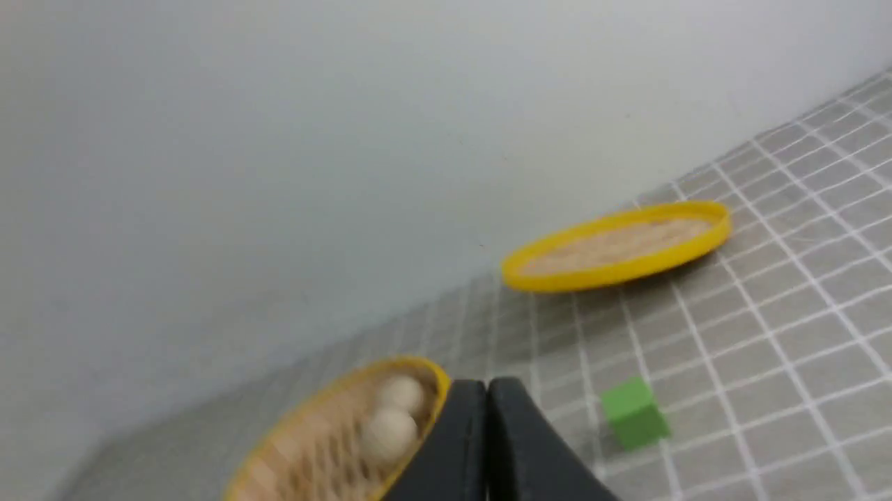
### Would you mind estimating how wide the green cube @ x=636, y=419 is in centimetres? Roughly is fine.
About 4 centimetres

